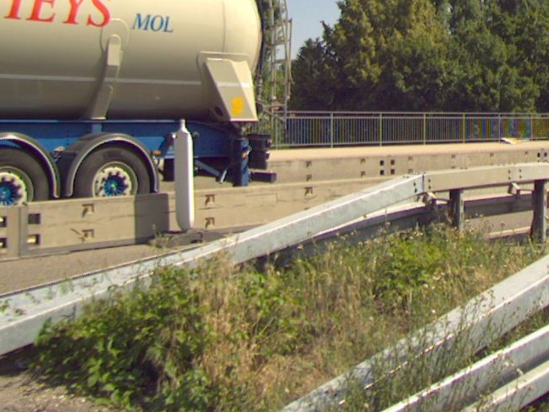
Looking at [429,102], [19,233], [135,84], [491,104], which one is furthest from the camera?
[429,102]

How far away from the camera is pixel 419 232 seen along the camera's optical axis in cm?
738

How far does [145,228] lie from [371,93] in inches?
1426

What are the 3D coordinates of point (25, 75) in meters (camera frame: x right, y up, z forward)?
(-2.83, 1.47, 9.98)

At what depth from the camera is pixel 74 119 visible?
11032 millimetres

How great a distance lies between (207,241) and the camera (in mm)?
9592

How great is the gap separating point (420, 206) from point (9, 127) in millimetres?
5299

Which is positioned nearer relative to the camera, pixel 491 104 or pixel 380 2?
pixel 491 104

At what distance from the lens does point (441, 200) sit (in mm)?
7683

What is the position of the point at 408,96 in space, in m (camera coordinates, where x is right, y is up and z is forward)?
(6.68, 5.18, 40.93)

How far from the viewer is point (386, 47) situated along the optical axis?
4586 centimetres

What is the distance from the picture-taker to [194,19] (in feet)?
36.2

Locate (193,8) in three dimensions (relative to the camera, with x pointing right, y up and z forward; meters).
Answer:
(-1.05, 2.49, 11.05)

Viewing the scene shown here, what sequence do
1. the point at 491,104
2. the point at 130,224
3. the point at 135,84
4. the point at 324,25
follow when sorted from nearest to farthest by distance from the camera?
1. the point at 130,224
2. the point at 135,84
3. the point at 491,104
4. the point at 324,25

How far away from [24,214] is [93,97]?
2409 mm

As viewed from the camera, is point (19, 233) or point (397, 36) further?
point (397, 36)

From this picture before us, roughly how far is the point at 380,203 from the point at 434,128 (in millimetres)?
34200

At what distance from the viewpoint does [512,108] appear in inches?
1480

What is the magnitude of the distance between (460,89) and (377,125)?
505cm

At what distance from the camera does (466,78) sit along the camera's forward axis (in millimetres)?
38378

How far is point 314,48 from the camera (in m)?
49.1

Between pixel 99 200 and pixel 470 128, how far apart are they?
31592 mm

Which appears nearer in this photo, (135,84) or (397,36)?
(135,84)
